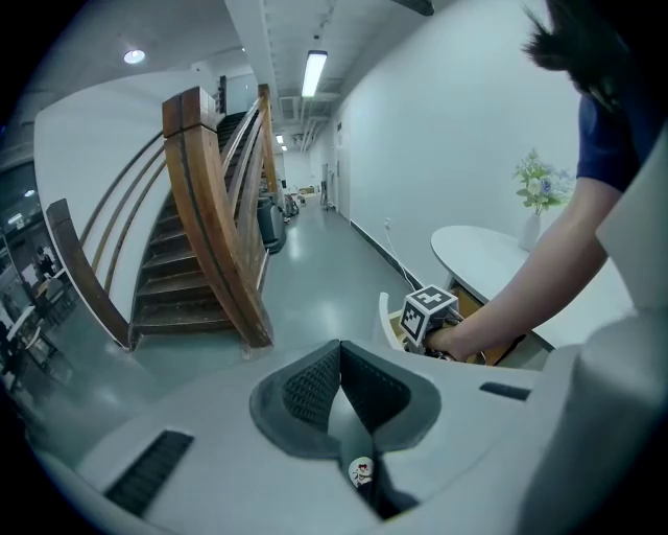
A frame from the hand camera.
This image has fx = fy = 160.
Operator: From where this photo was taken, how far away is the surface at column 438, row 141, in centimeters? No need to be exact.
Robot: Roughly 74 centimeters.
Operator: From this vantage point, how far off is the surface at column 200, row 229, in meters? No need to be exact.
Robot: About 0.47 meters.
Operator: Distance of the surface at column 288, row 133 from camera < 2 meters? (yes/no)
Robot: no
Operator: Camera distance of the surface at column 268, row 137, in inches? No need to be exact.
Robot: Roughly 69 inches.
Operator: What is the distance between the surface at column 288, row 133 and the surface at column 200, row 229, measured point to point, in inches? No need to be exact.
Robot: Looks like 174 inches.
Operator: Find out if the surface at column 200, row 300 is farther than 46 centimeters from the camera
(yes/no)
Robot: yes
